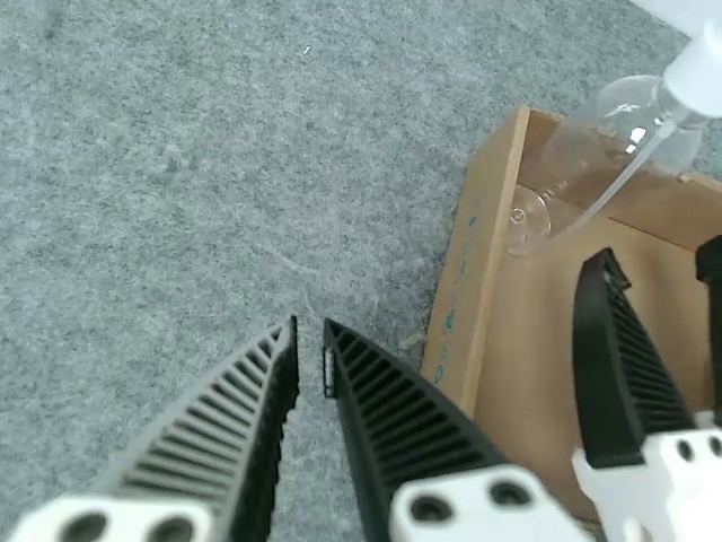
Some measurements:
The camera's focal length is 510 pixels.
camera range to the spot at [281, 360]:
11.9 centimetres.
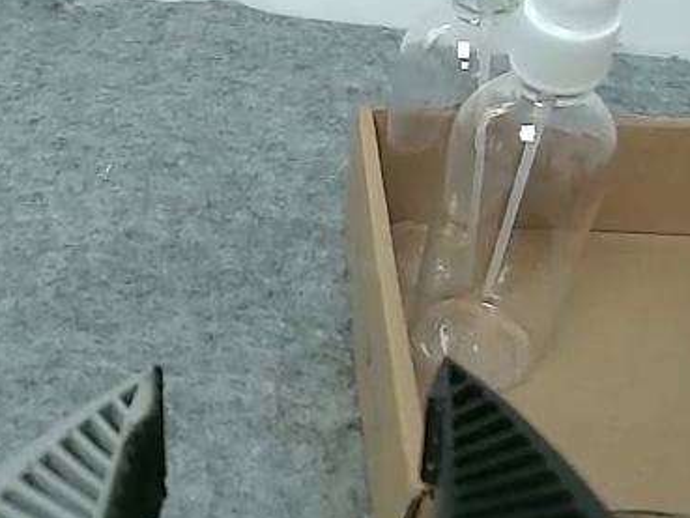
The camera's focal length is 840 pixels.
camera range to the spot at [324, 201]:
36.7 centimetres.
